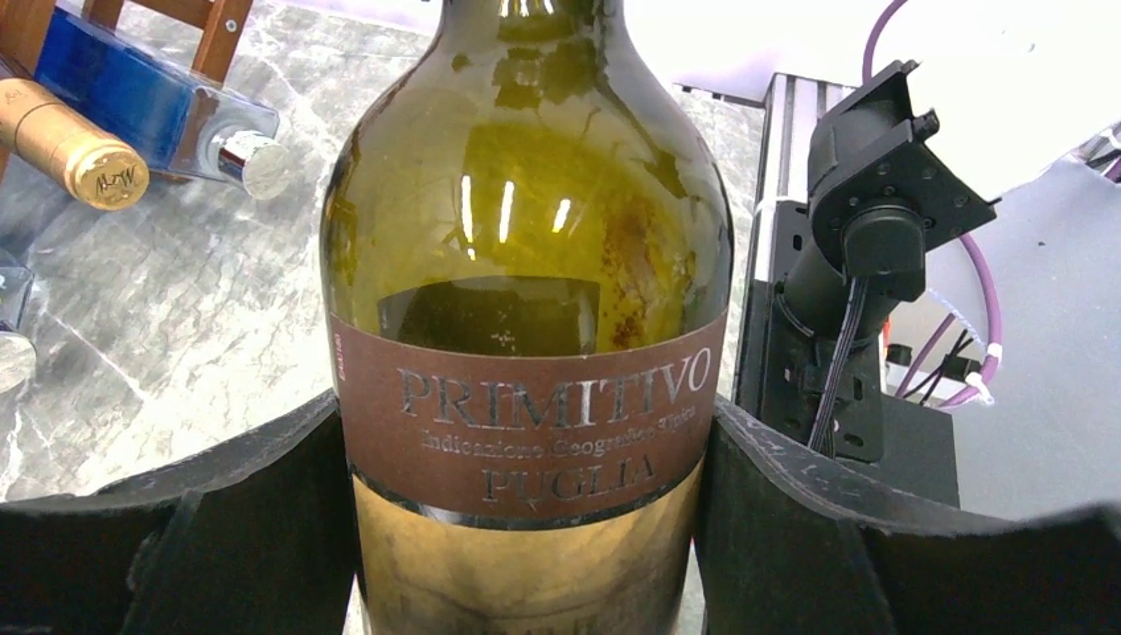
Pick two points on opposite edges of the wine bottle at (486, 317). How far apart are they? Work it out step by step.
True size ≈ 6.5 cm
Edge pixels: (328, 317), (725, 317)
Apparent size = 725 - 328 = 397 px
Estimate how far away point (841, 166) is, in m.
0.27
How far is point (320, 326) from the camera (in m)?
0.35
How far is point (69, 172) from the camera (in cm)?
21.8
